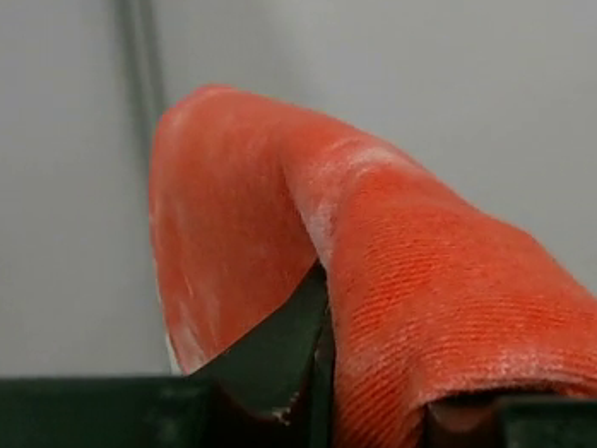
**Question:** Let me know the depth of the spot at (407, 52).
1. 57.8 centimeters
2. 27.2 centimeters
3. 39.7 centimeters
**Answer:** 1

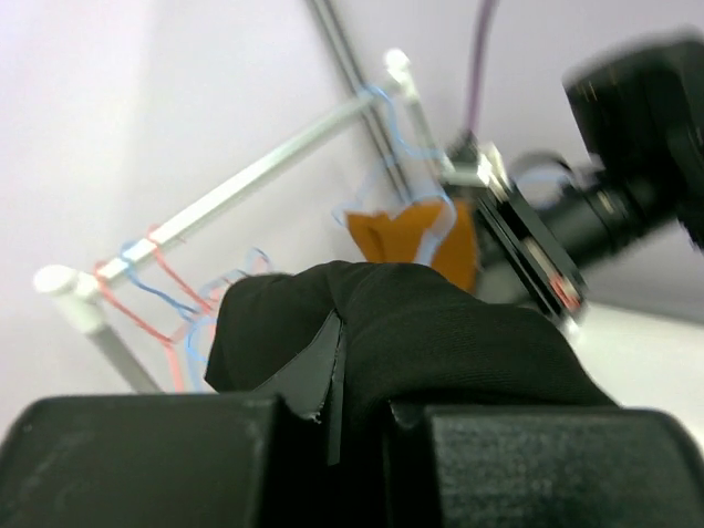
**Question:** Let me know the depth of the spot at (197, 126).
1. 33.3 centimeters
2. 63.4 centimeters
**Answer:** 2

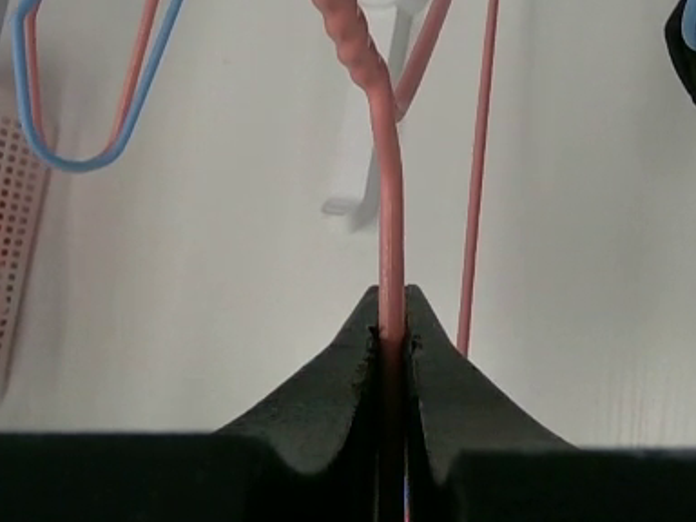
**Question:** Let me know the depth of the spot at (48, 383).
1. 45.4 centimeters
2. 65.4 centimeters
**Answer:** 2

